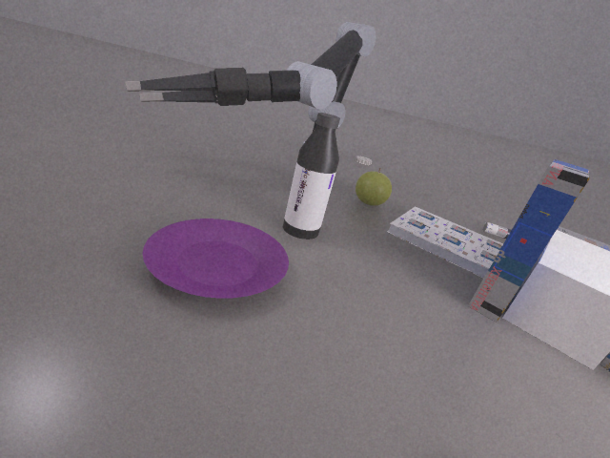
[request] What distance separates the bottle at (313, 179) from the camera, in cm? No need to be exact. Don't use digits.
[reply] Forty-four centimetres.
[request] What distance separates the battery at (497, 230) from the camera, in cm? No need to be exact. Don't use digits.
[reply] Sixty-seven centimetres.
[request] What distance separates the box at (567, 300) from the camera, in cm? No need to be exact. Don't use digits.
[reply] Thirty-seven centimetres.
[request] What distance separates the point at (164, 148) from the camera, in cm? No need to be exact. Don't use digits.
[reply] Sixty-nine centimetres.
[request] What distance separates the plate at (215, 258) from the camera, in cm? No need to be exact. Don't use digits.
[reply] Thirty-nine centimetres.
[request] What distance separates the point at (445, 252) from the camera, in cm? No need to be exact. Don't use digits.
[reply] Fifty-two centimetres.
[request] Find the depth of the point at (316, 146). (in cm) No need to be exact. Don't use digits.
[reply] Forty-three centimetres.
